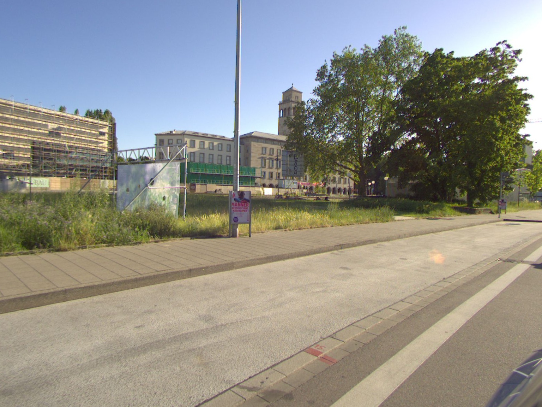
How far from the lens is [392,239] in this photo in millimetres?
11861

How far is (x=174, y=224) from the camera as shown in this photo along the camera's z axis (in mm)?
9405

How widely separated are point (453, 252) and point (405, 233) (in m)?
2.83

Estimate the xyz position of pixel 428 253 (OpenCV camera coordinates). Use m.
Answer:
(4.18, 1.28, 9.78)

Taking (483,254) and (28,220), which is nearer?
(28,220)

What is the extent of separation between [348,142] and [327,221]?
3549 cm

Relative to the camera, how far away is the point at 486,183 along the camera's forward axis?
34.5m

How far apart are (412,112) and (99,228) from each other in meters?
34.2

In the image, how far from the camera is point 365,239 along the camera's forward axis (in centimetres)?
1070

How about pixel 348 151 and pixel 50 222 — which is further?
pixel 348 151

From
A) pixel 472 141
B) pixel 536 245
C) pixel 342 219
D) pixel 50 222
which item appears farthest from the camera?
pixel 472 141

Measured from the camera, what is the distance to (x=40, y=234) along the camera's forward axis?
6.68m

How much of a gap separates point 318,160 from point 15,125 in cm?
6773

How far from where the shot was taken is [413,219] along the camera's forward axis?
739 inches

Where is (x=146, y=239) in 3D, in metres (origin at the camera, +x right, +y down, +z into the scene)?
(-2.87, 0.80, 7.85)

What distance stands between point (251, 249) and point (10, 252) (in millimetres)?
4570

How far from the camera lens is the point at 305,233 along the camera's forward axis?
1100 cm

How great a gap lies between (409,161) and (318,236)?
32848 mm

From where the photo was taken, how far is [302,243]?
8981 mm

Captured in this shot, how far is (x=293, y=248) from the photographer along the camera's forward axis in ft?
27.2

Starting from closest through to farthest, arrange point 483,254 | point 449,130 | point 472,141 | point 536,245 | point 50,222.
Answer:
point 50,222
point 483,254
point 536,245
point 472,141
point 449,130

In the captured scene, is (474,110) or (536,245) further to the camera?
(474,110)

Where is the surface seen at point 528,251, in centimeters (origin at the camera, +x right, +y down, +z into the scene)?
(758, 135, 1106)
